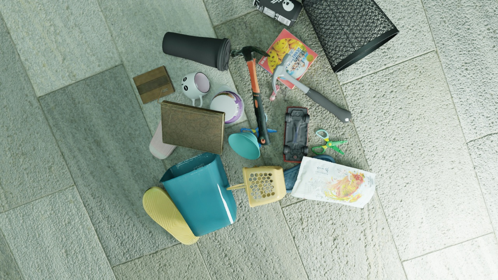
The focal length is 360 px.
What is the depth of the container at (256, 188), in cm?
115.7
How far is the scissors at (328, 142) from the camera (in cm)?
122.6
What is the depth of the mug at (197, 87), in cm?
118.1
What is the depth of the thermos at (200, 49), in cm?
116.7
